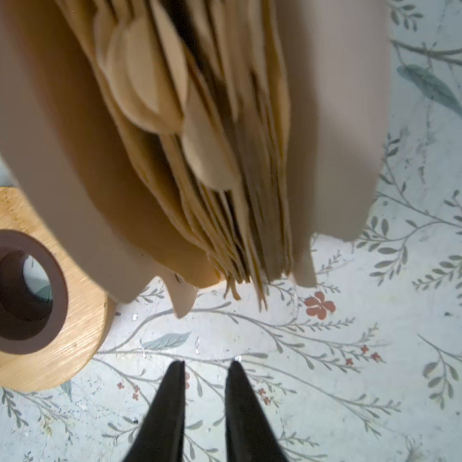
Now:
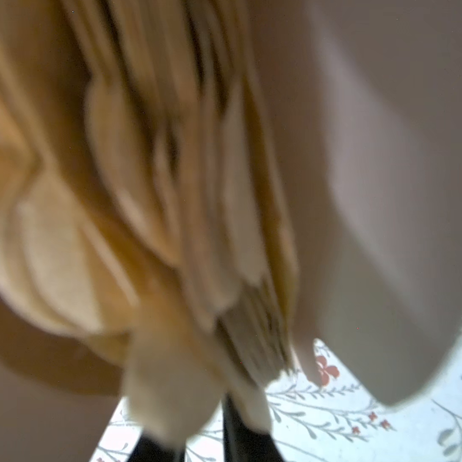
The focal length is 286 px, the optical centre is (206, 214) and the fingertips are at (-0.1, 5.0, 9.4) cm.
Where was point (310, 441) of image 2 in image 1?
[308, 371]
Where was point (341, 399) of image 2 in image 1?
[337, 332]
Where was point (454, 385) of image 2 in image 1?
[438, 321]
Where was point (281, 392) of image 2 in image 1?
[283, 325]
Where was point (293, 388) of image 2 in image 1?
[294, 321]
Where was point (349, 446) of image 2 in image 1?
[343, 376]
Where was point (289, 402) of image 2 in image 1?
[290, 334]
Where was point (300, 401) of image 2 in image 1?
[299, 333]
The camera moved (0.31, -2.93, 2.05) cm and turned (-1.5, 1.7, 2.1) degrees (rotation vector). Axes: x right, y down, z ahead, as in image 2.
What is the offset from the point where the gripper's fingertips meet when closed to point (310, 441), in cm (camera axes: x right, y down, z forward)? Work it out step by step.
Same point in image 1: (308, 371)
Lens distortion: small
Without the rotation = (308, 371) rotated by (1.5, -1.7, -2.1) degrees = (303, 356)
Parallax in y = 356 − 441 = -85 px
Pixels from centre = 356 − 214 = 142 px
Depth = (focal length × move down − pixels from centre × move ahead) ÷ parallax = (286 × (-2.93) − 142 × 2.05) ÷ (-85) = (-837.98 − 291.1) ÷ (-85) = -1129.08 ÷ (-85) = 13.3 cm
Right of the camera ≈ 4.9 cm
Down from the camera ≈ 10.0 cm
Offset = (right, down, depth) − fingertips = (4.9, 10.0, 13.3) − (-0.1, 5.0, 9.4) = (5.0, 5.0, 3.9) cm
Would the fingertips close on that exact spot? no
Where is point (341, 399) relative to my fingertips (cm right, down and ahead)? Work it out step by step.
Same point in image 1: (337, 332)
Lens distortion: small
Without the rotation = (337, 332) rotated by (1.5, -1.7, -2.1) degrees = (330, 317)
Parallax in y = 317 − 399 = -82 px
Pixels from centre = 317 − 214 = 103 px
Depth = (focal length × move down − pixels from centre × move ahead) ÷ parallax = (286 × (-2.93) − 103 × 2.05) ÷ (-82) = (-837.98 − 211.15) ÷ (-82) = -1049.13 ÷ (-82) = 12.8 cm
Right of the camera ≈ 6.1 cm
Down from the camera ≈ 7.8 cm
Offset = (right, down, depth) − fingertips = (6.1, 7.8, 12.8) − (-0.1, 5.0, 9.4) = (6.2, 2.8, 3.4) cm
Would the fingertips close on that exact spot? no
